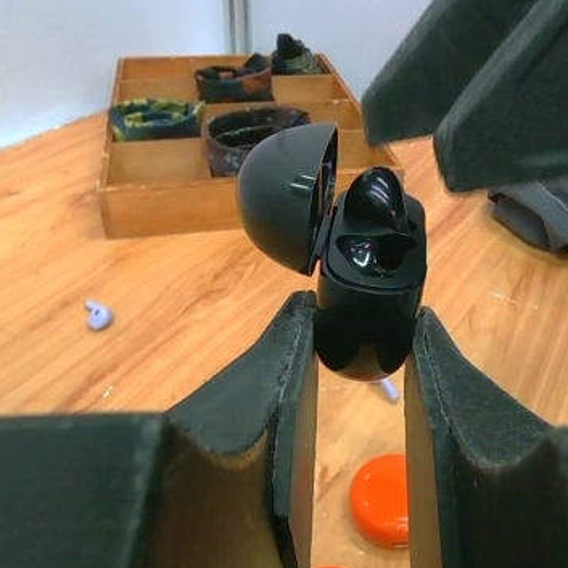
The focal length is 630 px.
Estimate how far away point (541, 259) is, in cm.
54.6
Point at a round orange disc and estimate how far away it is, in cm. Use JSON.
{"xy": [377, 488], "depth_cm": 32.1}
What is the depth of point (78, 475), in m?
0.039
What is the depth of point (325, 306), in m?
0.116
